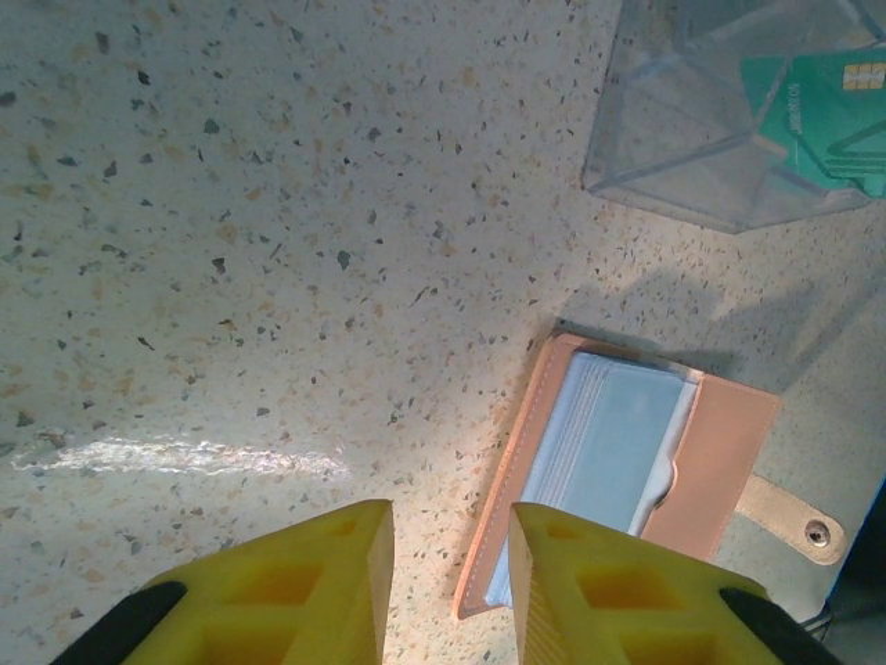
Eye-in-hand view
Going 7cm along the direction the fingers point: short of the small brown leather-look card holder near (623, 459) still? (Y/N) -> Y
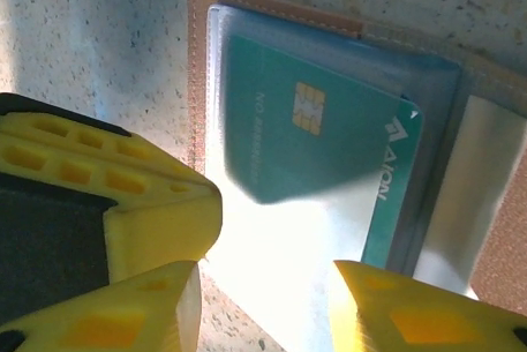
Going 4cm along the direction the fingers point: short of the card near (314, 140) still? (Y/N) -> N
